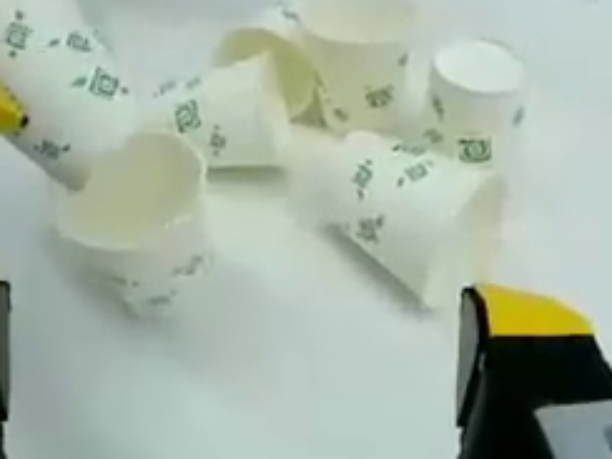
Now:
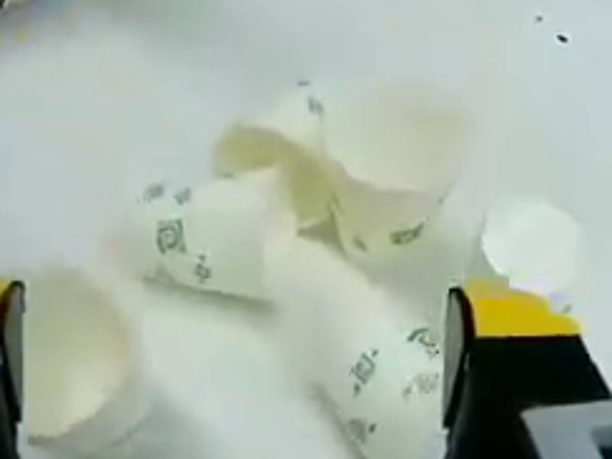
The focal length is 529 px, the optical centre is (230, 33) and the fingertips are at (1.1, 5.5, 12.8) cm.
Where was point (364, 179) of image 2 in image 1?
[339, 39]
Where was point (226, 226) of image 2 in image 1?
[233, 104]
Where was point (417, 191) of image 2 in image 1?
[385, 42]
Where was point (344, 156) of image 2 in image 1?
[320, 28]
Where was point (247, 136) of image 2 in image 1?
[239, 36]
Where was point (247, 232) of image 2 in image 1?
[250, 109]
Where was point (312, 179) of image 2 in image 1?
[296, 64]
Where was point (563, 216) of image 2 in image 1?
[510, 56]
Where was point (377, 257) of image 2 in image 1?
[358, 121]
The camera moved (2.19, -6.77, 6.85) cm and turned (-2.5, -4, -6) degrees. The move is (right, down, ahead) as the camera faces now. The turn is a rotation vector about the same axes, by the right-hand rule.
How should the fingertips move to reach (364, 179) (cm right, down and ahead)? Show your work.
In image 1: (339, 39)
Lens distortion: small
Without the rotation = (339, 39) rotated by (2.5, 4, 6) degrees = (378, 29)
Parallax in y = 29 - 179 = -150 px
Pixels from centre = 29 - 33 = -4 px
Depth = (focal length × move down - pixels from centre × move ahead) / parallax = (529 × (-6.77) - (-4) × 6.85) / (-150) = (-3581.33 - (-27.4)) / (-150) = -3553.93 / (-150) = 23.7 cm
Right of the camera ≈ 6.4 cm
Down from the camera ≈ 6.9 cm
From the fingertips = (right, down, depth) - fingertips = (6.4, 6.9, 23.7) - (1.1, 5.5, 12.8) = (5.3, 1.4, 10.9) cm
Is that point where the fingertips would close? no
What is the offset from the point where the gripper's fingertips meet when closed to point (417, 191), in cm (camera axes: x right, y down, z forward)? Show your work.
In image 1: (385, 42)
Lens distortion: too large to triangulate
Depth by eye ≈ 22.5 cm
Right of the camera ≈ 8.6 cm
Down from the camera ≈ 7.3 cm
From the fingertips = (right, down, depth) - fingertips = (8.6, 7.3, 22.5) - (1.1, 5.5, 12.8) = (7.5, 1.8, 9.7) cm
Is that point where the fingertips would close? no
